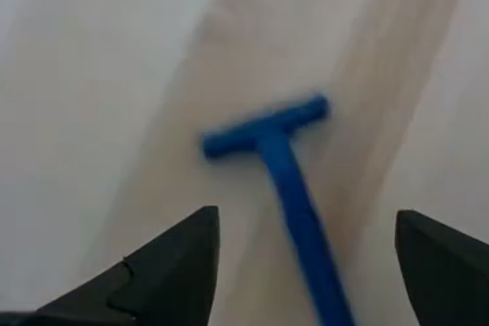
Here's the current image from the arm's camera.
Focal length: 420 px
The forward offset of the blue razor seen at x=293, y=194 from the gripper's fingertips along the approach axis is 3 centimetres.
